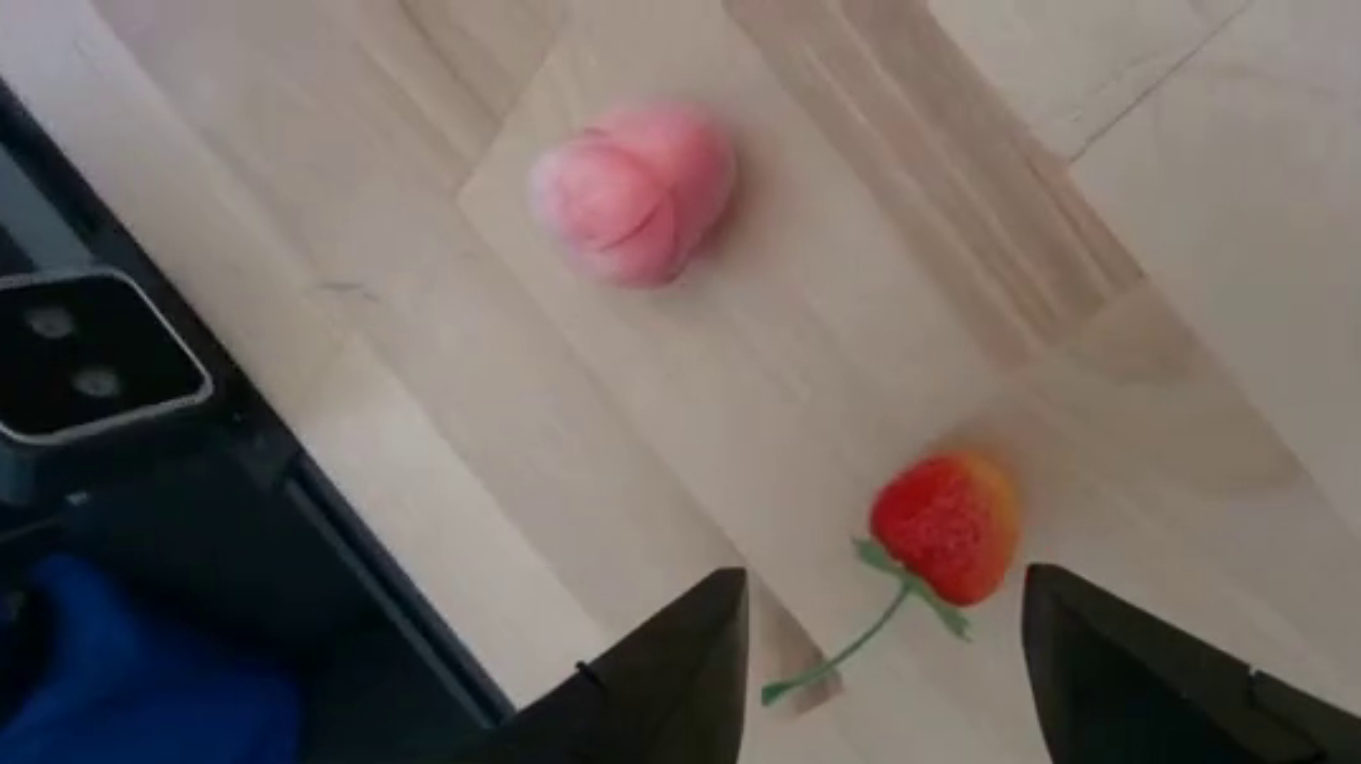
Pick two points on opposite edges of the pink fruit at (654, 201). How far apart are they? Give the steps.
Actual size ~ 2.7 cm
Opposite edges: (602, 119), (694, 262)
Size in the image = sqrt((694 - 602)**2 + (262 - 119)**2) = 170 px
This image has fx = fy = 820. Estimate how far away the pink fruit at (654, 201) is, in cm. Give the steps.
Distance = focal length * actual size / size in the image = 820 * 2.7 / 170 = 13.0 cm
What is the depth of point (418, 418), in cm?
19.6
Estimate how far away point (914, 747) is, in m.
0.169
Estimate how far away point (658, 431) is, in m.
0.170
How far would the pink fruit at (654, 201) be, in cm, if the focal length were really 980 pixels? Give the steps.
Distance = focal length * actual size / size in the image = 980 * 2.7 / 170 = 15.6 cm
